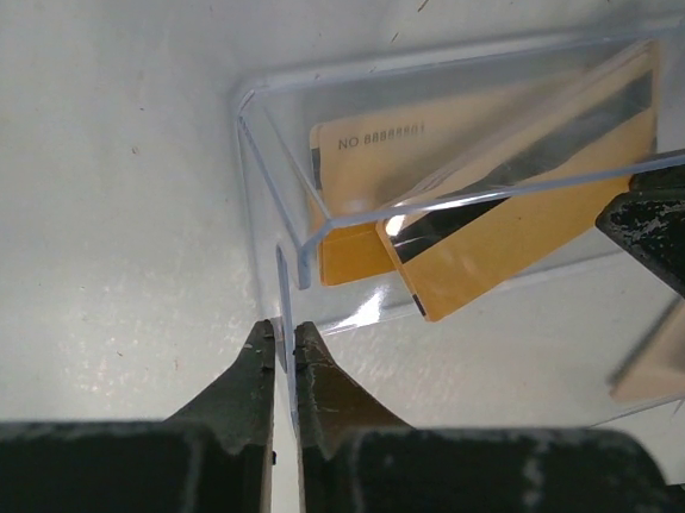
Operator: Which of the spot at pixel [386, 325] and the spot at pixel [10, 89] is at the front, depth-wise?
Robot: Closer: the spot at pixel [10, 89]
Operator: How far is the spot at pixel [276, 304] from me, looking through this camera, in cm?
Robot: Its depth is about 17.3 centimetres.
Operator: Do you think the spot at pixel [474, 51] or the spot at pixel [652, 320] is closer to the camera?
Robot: The spot at pixel [474, 51], I think.
